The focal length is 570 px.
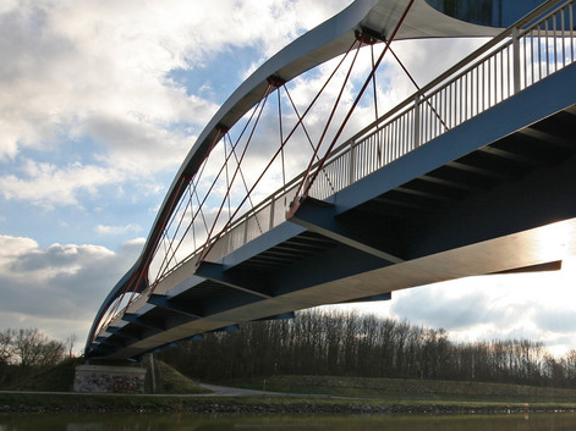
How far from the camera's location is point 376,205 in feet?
34.8

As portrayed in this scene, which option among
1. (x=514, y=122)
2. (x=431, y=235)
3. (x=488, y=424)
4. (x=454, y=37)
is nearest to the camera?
(x=514, y=122)

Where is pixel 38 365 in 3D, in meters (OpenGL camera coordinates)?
(-30.13, -19.13, -78.07)

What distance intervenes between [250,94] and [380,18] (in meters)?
8.31

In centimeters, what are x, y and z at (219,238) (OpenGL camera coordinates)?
(-172, -68, -1630)

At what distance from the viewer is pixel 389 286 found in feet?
44.0

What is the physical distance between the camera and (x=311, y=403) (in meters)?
46.8

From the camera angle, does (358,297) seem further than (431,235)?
Yes

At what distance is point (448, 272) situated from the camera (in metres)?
11.5

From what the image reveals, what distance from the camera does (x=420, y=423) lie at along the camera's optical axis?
126ft

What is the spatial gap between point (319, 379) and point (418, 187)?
60.2 metres

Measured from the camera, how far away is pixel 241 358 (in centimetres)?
7568

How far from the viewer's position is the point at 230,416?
131 feet

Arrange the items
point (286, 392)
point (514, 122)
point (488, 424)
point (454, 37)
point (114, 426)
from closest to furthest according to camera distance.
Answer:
point (514, 122) → point (454, 37) → point (114, 426) → point (488, 424) → point (286, 392)

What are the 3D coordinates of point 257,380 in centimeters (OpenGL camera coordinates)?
(-325, -1970, -6883)

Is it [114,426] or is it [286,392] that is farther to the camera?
[286,392]

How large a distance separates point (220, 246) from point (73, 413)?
29670mm

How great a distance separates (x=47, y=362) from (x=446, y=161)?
8082 cm

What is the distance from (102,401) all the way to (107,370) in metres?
9.12

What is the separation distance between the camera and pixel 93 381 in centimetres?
5095

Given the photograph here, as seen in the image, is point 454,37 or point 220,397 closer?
point 454,37

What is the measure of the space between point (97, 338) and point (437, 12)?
41.2 meters

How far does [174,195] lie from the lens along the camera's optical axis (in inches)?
1260
